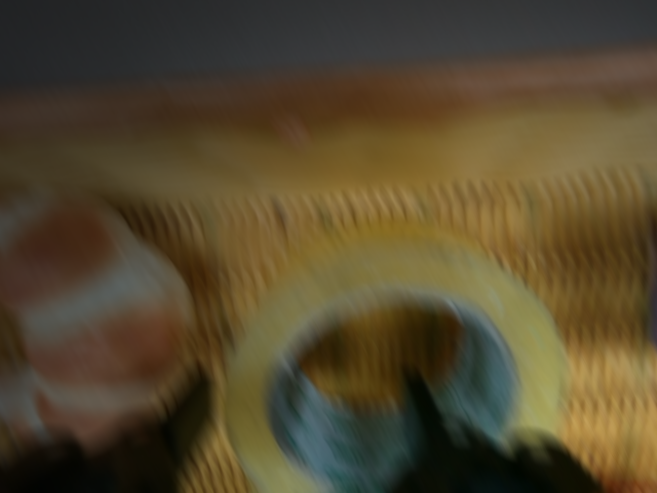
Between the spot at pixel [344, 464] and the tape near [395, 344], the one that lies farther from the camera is the tape near [395, 344].
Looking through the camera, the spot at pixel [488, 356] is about 146mm away.
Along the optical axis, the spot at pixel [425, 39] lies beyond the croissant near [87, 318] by 26mm.
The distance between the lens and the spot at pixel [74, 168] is 123mm.
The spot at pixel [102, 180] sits 135mm from the camera.
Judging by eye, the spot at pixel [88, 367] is 125mm from the camera.
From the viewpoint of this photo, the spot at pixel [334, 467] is 150mm away.
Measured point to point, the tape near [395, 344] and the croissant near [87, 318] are 120mm apart.
